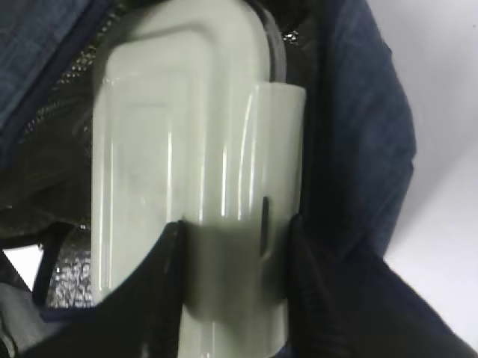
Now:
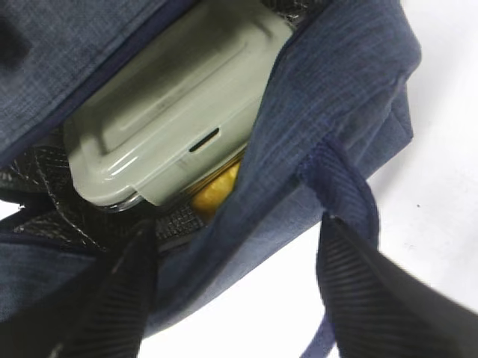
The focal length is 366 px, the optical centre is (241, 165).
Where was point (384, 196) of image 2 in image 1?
out of view
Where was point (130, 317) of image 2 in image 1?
on the gripper
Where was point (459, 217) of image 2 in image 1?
out of view
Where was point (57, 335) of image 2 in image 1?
on the gripper
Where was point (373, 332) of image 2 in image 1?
on the gripper
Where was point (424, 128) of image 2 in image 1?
out of view
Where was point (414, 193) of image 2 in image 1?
out of view
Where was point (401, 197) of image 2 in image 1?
out of view
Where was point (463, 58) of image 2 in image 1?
out of view
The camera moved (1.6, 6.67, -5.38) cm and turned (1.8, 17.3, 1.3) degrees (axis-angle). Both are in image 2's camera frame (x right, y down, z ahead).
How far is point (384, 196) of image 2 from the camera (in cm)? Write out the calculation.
In image 1: out of view, so can't triangulate
Depth: about 29.2 cm
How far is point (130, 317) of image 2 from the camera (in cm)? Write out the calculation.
In image 1: it moves with the camera, so can't triangulate
Depth: about 9.3 cm
